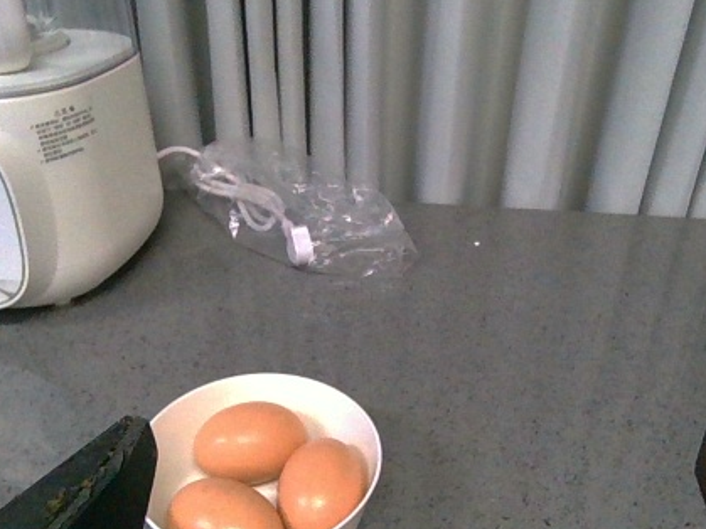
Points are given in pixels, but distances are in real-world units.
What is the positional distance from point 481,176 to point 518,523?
1.531ft

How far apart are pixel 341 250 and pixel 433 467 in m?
0.246

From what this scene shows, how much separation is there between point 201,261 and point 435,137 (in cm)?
28.0

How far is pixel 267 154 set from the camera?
0.674m

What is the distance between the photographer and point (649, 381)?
0.448m

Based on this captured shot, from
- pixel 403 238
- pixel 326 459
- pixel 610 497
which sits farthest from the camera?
pixel 403 238

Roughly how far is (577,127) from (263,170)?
0.324 meters

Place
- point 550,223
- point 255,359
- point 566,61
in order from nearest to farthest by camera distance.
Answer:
point 255,359 < point 566,61 < point 550,223

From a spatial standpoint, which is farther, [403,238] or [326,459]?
[403,238]

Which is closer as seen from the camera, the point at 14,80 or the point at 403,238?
the point at 14,80

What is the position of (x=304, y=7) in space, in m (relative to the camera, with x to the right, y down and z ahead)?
(-0.046, -0.240, 0.636)

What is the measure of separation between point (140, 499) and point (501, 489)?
302 millimetres

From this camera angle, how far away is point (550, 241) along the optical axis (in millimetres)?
639

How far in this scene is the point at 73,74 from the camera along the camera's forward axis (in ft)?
1.480

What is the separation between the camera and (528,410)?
0.421 meters

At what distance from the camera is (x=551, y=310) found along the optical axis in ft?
1.738

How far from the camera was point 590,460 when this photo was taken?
380 millimetres

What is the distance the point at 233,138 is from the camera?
703 millimetres

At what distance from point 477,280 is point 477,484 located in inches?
9.30

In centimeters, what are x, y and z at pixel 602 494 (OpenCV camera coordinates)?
(13.6, 12.5, 35.8)

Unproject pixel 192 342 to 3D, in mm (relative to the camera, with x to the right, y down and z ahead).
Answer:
(-116, 57, 485)

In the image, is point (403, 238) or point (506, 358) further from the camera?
point (403, 238)

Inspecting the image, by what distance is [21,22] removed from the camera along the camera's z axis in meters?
0.438
